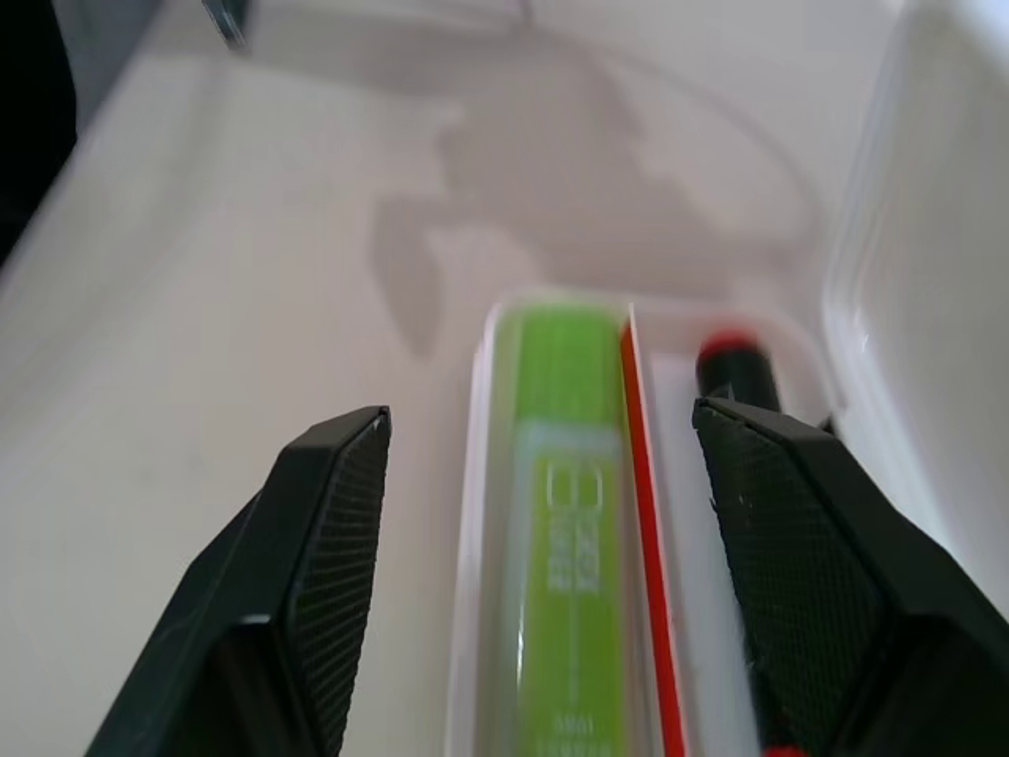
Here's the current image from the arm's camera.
### Does the lid at (x=569, y=355) measure less than 4 cm from side to side?
(a) No (b) Yes
b

### Camera-to-lid at (x=569, y=355) range?
(a) 6 cm (b) 10 cm (c) 26 cm (d) 16 cm
d

